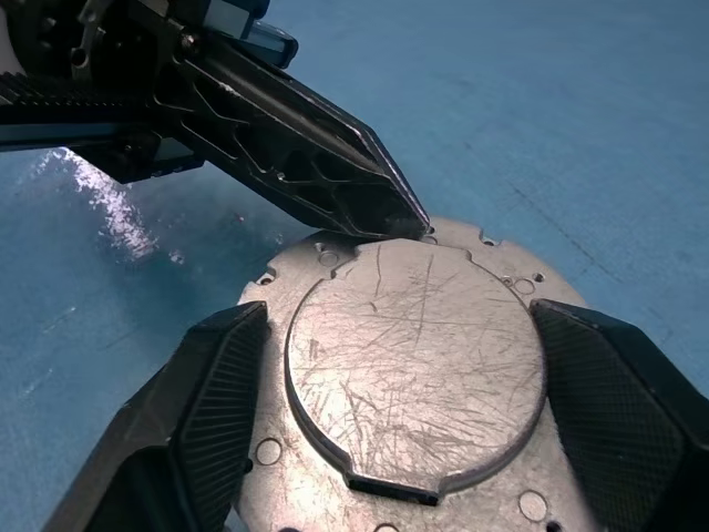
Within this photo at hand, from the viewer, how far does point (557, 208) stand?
18.4 centimetres

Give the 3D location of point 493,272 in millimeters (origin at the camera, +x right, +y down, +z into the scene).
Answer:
(36, 1, 108)

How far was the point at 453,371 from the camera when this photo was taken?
0.09m

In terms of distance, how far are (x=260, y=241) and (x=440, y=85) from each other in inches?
5.44

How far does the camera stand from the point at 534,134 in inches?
8.42

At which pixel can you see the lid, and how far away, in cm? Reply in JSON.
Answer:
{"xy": [414, 356], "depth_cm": 9.0}

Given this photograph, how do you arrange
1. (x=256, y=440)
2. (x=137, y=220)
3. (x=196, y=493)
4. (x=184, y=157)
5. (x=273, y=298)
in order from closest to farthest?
(x=196, y=493), (x=256, y=440), (x=273, y=298), (x=184, y=157), (x=137, y=220)

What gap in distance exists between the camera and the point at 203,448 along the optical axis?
0.07 m

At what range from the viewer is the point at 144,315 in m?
0.16

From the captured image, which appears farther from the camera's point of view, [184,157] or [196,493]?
[184,157]

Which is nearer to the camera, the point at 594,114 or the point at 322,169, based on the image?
the point at 322,169

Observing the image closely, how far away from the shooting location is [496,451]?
0.257ft

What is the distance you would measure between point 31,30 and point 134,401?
0.327ft

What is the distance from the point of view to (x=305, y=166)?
0.11m

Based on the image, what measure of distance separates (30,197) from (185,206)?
0.250ft

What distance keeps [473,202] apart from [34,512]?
187 millimetres

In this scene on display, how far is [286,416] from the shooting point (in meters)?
0.09

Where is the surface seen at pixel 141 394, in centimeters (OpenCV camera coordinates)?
(-3.1, 1.9, 6.6)
